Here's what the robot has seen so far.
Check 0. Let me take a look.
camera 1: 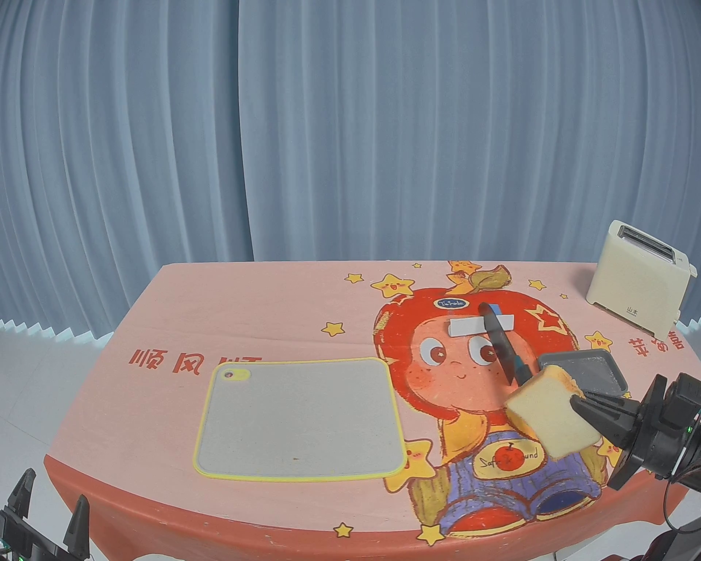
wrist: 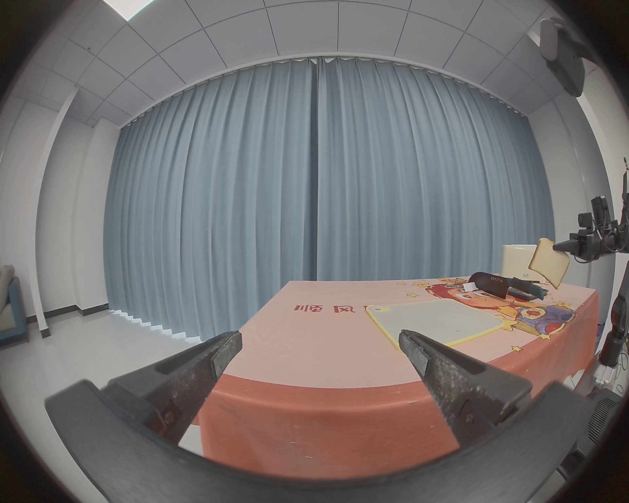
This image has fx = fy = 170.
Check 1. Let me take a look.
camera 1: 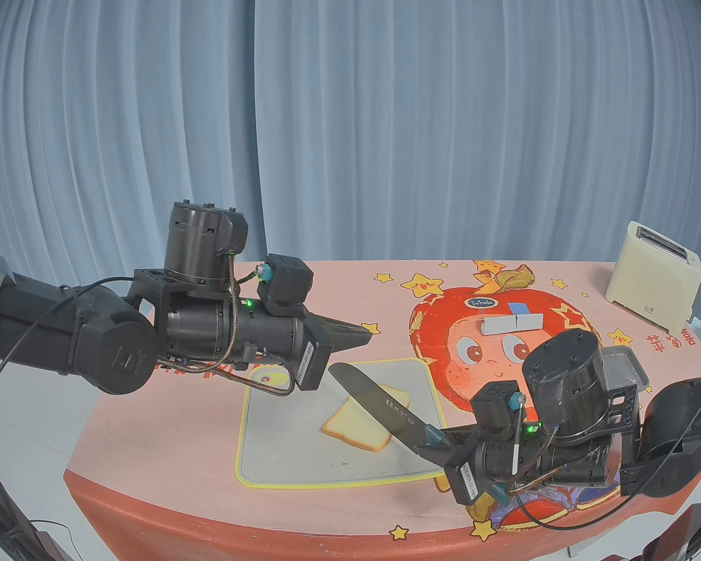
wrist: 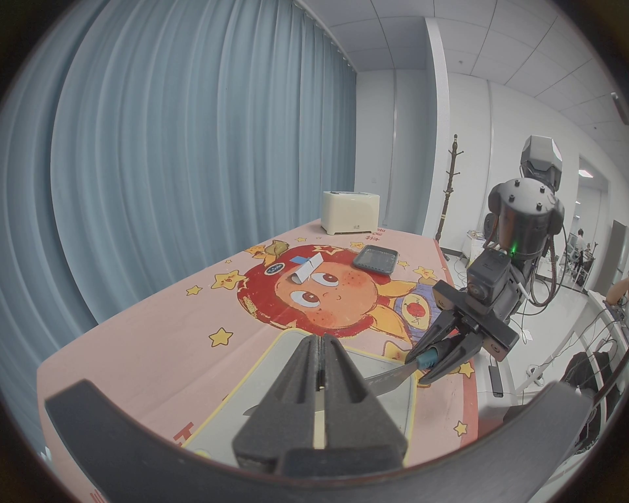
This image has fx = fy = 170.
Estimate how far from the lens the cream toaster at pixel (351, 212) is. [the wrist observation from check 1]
About 63.7 cm
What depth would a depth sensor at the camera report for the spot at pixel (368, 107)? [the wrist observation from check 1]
About 225.3 cm
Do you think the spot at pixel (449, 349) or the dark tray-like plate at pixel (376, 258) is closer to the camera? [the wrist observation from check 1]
The spot at pixel (449, 349)
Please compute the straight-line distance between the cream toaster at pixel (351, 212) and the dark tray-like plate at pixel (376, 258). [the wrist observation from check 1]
About 24.0 cm
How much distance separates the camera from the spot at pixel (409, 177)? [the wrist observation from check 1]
About 241.2 cm
